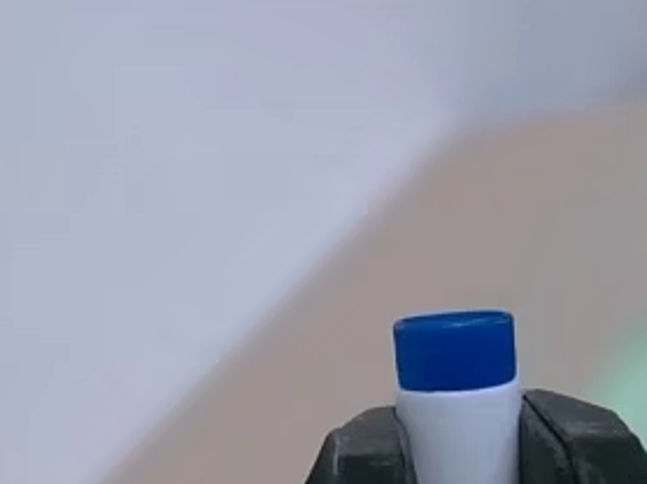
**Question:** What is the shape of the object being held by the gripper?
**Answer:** Cylindrical

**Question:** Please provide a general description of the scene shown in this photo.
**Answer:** A dark gripper holds a white cylindrical object with a blue end, which resembles a marker, in the lower right part of the view. The background is heavily blurred, with a pale bluish-grey area on the left and a beige-brown area on the right. A soft green patch is visible at the right edge.

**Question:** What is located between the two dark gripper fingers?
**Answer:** A white object with a blue end

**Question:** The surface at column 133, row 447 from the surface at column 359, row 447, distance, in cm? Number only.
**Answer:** 63.4

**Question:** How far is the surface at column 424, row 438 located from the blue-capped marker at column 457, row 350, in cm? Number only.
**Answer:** 0.9

